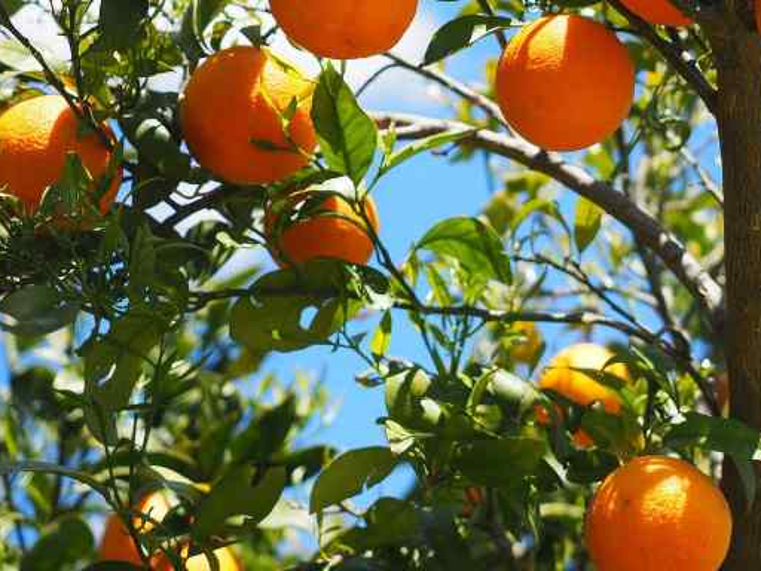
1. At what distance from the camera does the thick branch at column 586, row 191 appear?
1245 millimetres.
